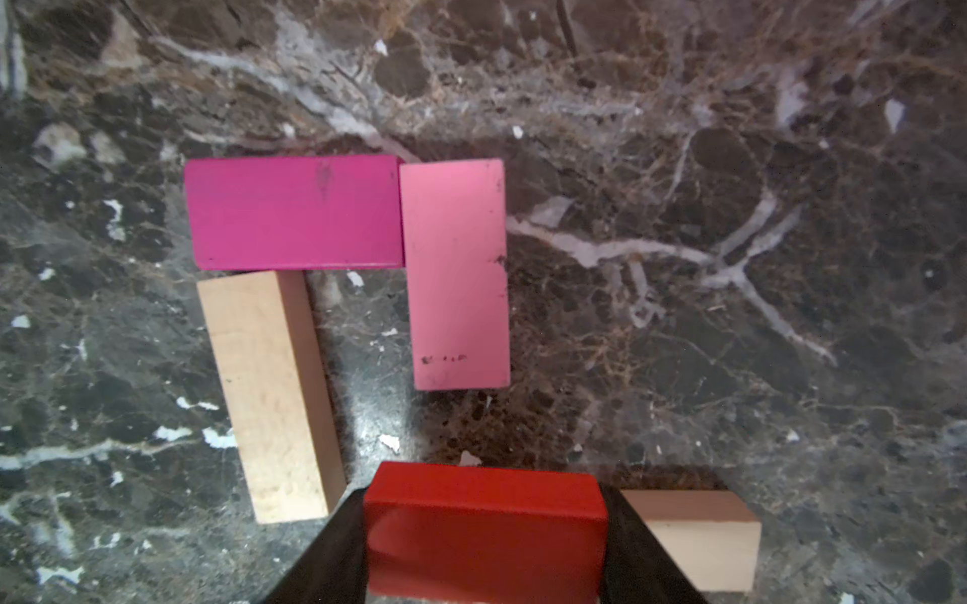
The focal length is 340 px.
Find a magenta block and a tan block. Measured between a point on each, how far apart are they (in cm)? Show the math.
Magenta block: pixel (292, 213), depth ~ 9.4 cm
Tan block: pixel (271, 393), depth ~ 10.3 cm
Gap across the image ~ 5.0 cm
Depth gap = 10.3 - 9.4 = 0.9 cm
Distance = sqrt(gap across the image**2 + depth gap**2) = sqrt(5.0**2 + 0.9**2) = 5.1 cm
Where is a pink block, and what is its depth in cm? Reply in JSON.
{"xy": [454, 273], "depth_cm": 9.6}
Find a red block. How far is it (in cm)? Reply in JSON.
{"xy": [483, 529], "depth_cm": 8.0}
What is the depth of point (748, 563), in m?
0.11
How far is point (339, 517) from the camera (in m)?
0.08
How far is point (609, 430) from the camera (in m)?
0.12
